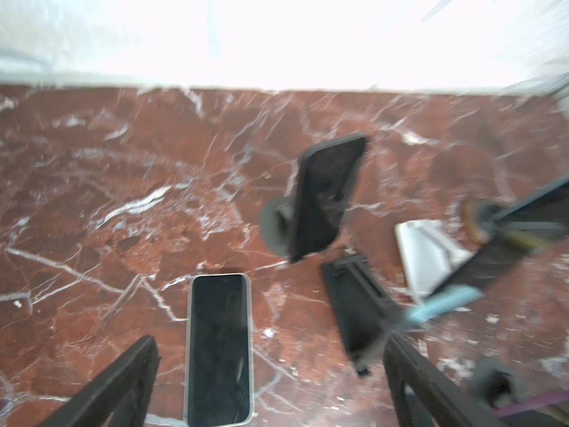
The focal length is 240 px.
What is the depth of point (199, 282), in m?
0.29
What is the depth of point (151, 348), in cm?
9.1
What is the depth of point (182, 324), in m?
0.28
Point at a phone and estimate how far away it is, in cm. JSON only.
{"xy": [219, 371], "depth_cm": 26.7}
